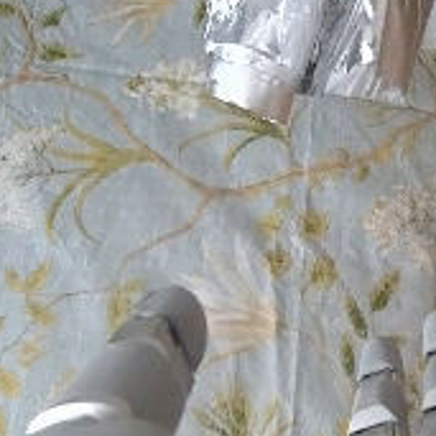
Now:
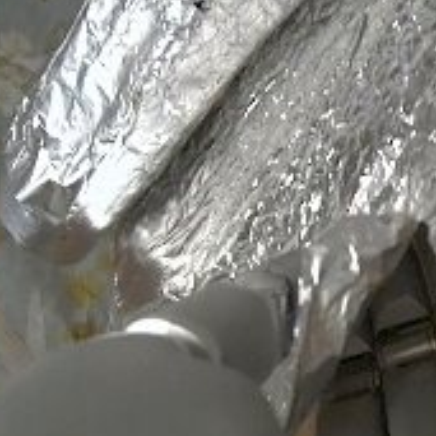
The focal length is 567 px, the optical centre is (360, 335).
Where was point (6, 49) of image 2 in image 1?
[181, 74]
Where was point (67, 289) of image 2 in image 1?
[258, 228]
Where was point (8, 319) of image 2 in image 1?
[222, 257]
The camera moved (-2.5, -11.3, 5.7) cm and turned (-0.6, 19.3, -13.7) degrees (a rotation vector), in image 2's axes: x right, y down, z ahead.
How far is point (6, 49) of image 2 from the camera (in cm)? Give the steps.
Match in image 1: (181, 74)
Lens distortion: small, but non-square pixels can throw off triangulation
Depth ≈ 46.6 cm
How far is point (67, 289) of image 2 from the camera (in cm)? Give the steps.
Match in image 1: (258, 228)
Lens distortion: small, but non-square pixels can throw off triangulation
Depth ≈ 44.0 cm
